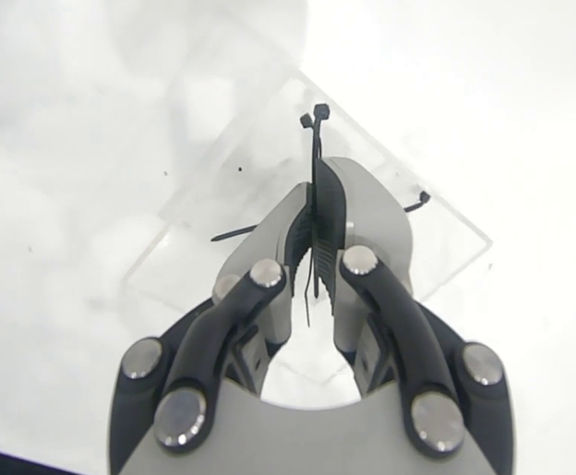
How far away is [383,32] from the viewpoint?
11.4cm

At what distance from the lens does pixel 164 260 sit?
0.170m

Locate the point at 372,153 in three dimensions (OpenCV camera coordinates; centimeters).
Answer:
(3.7, -3.7, 14.0)

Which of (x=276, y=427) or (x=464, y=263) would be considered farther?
(x=464, y=263)

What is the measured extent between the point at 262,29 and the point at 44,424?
0.256m

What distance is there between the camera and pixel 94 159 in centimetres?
14.2

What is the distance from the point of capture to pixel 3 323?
0.189 m

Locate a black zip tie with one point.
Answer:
(316, 131)

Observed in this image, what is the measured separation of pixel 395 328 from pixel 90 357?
0.615 ft

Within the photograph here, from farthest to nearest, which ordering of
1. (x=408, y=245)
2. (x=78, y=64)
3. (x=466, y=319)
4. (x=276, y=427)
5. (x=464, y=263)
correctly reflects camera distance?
1. (x=466, y=319)
2. (x=464, y=263)
3. (x=78, y=64)
4. (x=408, y=245)
5. (x=276, y=427)

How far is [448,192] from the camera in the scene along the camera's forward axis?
0.497 ft

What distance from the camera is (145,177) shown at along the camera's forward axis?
14.6cm

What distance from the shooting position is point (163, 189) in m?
0.149

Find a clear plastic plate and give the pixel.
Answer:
(448, 243)

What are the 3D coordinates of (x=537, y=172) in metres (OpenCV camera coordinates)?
(0.118, -0.031, 0.146)

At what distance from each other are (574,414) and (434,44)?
275mm

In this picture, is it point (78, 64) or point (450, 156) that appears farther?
point (450, 156)

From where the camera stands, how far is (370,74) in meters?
0.122

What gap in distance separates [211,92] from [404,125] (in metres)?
0.080
